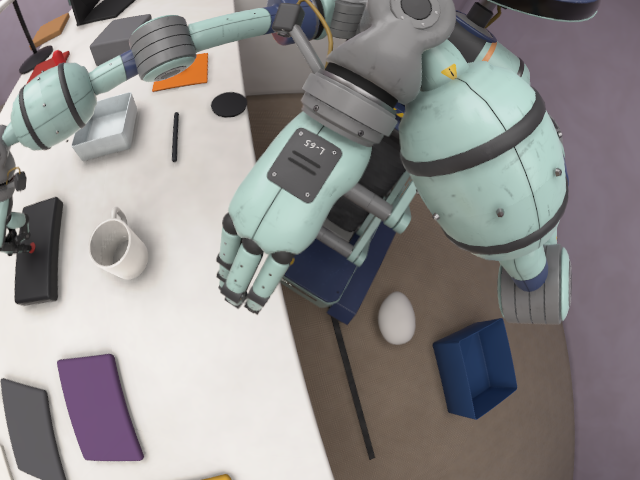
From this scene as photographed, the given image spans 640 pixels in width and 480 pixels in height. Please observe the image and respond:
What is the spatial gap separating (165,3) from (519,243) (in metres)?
1.42

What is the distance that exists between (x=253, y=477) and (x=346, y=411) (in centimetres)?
84.7

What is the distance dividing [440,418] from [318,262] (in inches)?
41.39

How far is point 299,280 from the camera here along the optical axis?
3.401 feet

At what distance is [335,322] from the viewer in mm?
1203

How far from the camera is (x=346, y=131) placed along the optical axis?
0.15 meters

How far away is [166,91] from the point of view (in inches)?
22.73

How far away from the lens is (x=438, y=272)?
4.679 ft

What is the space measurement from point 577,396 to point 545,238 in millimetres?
2618

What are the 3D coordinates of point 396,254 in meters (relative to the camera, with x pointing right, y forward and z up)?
(0.397, 1.404, -0.075)

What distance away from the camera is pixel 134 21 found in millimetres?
550

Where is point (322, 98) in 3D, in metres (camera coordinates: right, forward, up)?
(0.001, 0.143, 0.080)

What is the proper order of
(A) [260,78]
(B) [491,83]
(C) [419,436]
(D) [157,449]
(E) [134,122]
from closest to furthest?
(B) [491,83] → (D) [157,449] → (E) [134,122] → (C) [419,436] → (A) [260,78]

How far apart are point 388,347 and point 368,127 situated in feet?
4.11

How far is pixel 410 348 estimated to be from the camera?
124.4 cm

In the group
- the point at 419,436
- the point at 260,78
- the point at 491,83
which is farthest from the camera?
the point at 260,78

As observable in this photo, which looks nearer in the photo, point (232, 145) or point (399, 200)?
point (232, 145)

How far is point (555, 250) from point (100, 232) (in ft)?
2.10

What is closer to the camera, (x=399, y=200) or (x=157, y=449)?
(x=157, y=449)

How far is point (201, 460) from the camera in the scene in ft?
1.11

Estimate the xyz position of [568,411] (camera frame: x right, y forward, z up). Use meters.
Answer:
(2.033, 1.298, -1.403)

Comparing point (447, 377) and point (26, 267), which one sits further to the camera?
point (447, 377)

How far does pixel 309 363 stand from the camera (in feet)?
3.69
